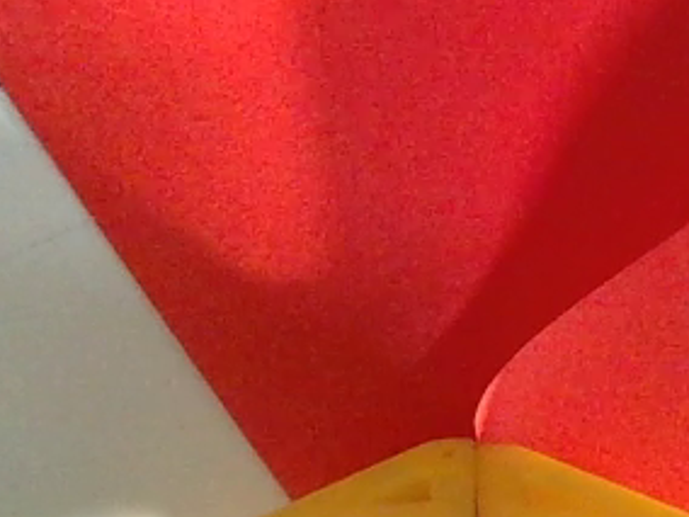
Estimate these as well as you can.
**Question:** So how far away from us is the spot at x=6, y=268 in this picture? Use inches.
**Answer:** Roughly 3.7 inches from the viewpoint.

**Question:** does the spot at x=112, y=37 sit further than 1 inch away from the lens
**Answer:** Yes

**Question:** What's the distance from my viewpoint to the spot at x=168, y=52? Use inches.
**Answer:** Somewhere near 3.7 inches.

